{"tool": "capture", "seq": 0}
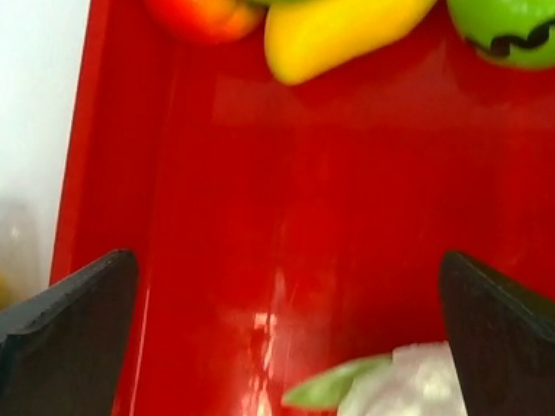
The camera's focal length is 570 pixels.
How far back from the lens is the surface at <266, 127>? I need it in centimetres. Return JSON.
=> {"result_cm": 36.0}
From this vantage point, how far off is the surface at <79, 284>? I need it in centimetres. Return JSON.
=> {"result_cm": 11.9}
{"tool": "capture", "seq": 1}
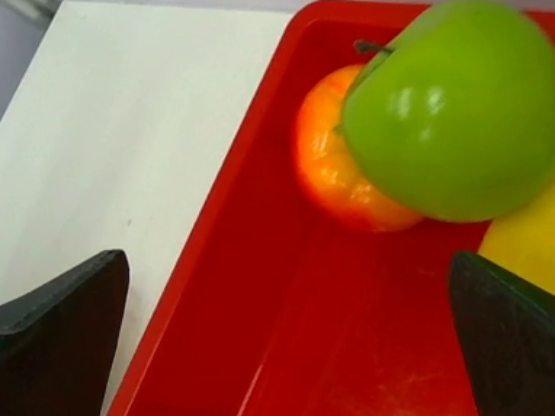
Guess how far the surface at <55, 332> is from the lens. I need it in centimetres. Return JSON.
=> {"result_cm": 10.8}
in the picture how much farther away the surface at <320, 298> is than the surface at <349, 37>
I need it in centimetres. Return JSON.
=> {"result_cm": 4.2}
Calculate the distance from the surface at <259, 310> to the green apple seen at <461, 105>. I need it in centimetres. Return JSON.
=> {"result_cm": 17.4}
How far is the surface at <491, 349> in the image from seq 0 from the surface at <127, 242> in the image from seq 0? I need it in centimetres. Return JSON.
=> {"result_cm": 27.5}
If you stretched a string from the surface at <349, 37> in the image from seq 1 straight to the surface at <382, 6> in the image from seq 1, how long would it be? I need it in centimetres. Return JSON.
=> {"result_cm": 2.2}
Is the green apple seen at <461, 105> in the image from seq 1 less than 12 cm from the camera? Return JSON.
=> {"result": false}
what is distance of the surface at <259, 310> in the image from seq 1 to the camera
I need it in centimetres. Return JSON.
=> {"result_cm": 31.0}
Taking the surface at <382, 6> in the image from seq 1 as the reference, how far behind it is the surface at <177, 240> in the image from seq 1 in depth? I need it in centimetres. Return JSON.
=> {"result_cm": 13.8}
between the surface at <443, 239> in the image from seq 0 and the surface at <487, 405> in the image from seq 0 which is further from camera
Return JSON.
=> {"result": "surface at <443, 239> in the image from seq 0"}
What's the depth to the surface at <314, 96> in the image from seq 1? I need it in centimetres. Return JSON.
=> {"result_cm": 26.2}
